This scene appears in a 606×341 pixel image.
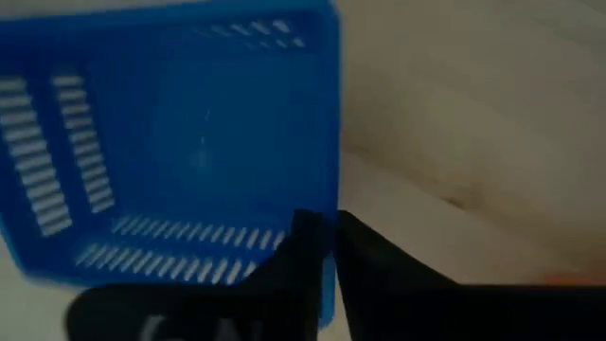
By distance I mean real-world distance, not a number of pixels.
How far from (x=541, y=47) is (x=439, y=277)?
0.14 metres

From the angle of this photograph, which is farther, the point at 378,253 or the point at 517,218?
the point at 517,218

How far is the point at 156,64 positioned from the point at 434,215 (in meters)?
0.17

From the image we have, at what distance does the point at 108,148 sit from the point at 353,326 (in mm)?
174

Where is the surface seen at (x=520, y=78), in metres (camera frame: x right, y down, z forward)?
(0.102, -0.045, 0.144)

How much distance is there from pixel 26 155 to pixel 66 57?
56 millimetres

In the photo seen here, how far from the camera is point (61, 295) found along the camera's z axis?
0.24 meters

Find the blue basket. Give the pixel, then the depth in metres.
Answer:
(180, 142), 0.173 metres

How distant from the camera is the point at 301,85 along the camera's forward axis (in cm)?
15.1

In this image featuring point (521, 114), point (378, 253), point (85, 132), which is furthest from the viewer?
point (85, 132)

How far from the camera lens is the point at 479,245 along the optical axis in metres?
0.17

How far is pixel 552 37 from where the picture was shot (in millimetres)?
138

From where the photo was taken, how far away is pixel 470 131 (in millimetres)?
154

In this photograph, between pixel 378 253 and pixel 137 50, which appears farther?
pixel 137 50

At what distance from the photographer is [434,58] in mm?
150

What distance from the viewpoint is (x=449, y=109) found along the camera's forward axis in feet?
0.50

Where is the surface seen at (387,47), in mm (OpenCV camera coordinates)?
(41, -63, 153)

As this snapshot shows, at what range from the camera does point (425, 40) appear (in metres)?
0.15
